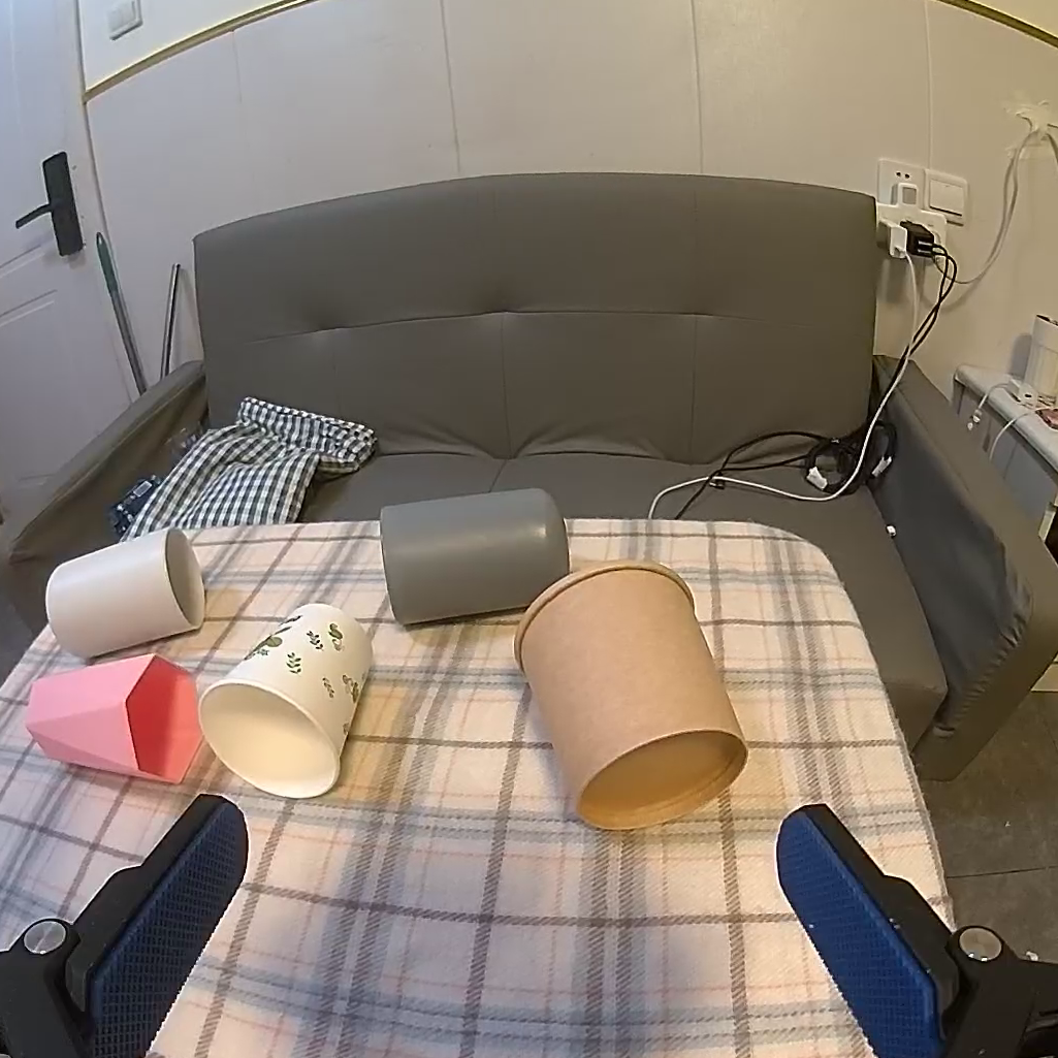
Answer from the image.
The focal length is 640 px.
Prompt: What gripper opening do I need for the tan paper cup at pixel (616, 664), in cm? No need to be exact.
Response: The tan paper cup at pixel (616, 664): about 7 centimetres.

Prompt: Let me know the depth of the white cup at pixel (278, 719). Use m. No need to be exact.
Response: About 0.30 metres.

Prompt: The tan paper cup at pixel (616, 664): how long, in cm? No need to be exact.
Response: Maybe 12 centimetres.

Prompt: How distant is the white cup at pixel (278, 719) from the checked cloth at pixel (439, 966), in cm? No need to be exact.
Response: Around 14 centimetres.

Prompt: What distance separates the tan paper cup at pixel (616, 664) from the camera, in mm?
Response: 243 millimetres.

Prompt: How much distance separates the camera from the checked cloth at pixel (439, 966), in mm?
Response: About 223 millimetres.

